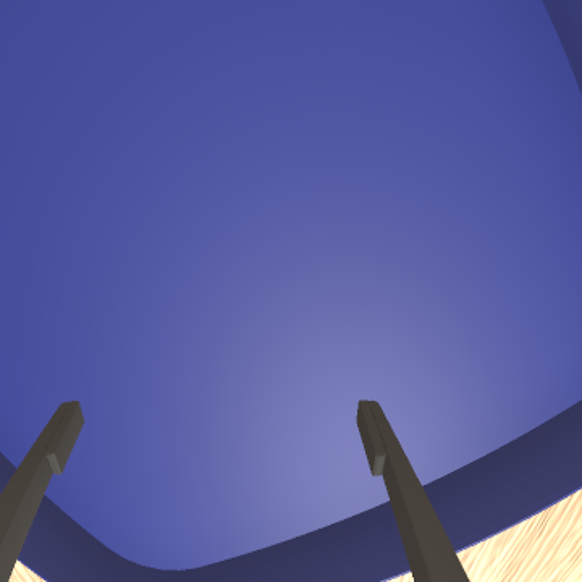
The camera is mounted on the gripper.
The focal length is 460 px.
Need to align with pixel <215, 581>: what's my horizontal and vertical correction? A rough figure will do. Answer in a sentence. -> The move is 2 centimetres to the left and 17 centimetres down.
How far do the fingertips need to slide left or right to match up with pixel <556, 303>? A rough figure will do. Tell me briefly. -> Something like 14 centimetres to the right.
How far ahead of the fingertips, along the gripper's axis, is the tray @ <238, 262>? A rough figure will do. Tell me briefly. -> About 7 centimetres.
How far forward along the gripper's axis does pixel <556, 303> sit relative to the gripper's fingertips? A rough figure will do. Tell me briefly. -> About 6 centimetres.
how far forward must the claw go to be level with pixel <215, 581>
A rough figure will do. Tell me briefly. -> Estimated 6 centimetres.
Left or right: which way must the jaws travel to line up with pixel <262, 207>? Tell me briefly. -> Right!
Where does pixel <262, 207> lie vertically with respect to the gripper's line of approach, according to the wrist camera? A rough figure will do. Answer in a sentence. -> I'd say 3 centimetres up.
